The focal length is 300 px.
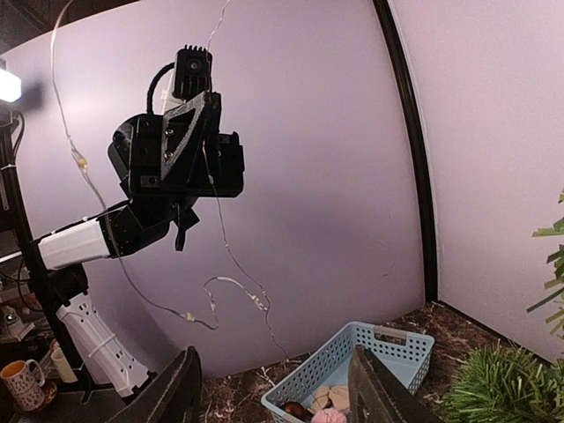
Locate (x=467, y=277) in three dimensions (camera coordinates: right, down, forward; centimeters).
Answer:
(49.4, 16.5, 65.1)

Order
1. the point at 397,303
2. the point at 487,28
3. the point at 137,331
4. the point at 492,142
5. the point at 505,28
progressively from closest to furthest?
the point at 505,28
the point at 487,28
the point at 492,142
the point at 137,331
the point at 397,303

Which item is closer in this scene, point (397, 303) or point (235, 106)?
point (235, 106)

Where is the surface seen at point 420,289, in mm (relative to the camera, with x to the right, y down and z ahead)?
(439, 230, 811)

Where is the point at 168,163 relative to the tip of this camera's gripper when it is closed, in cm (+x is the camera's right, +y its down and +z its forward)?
(-7.9, -8.8, 12.2)

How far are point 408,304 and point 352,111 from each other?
0.570 m

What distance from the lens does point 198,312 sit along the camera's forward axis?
67.7 centimetres

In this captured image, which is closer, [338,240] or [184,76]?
[184,76]

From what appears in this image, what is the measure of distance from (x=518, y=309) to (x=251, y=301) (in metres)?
0.626

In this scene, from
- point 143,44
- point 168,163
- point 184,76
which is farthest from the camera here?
point 143,44

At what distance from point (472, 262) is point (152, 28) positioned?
0.942 m

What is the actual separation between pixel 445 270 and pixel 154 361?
81.8 cm

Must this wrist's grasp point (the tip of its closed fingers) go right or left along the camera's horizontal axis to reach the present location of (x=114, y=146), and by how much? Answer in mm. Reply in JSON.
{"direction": "left", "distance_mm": 190}

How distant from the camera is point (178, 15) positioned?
57.4cm

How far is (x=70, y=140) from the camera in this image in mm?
562

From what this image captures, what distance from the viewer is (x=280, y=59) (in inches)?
25.19

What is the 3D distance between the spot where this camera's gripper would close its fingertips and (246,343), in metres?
0.683

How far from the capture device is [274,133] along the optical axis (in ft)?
2.168

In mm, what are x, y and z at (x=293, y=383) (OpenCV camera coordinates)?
(36, 320, 503)

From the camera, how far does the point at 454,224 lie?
2.212ft

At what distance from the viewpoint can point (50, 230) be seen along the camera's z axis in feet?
1.891

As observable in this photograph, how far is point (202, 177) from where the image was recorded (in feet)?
0.756

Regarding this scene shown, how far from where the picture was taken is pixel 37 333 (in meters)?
0.905

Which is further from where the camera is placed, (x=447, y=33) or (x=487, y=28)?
(x=447, y=33)

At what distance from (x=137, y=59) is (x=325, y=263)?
0.657 metres

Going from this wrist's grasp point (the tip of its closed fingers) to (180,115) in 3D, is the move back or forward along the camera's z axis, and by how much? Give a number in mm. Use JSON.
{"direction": "forward", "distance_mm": 121}

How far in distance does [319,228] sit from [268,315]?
0.806ft
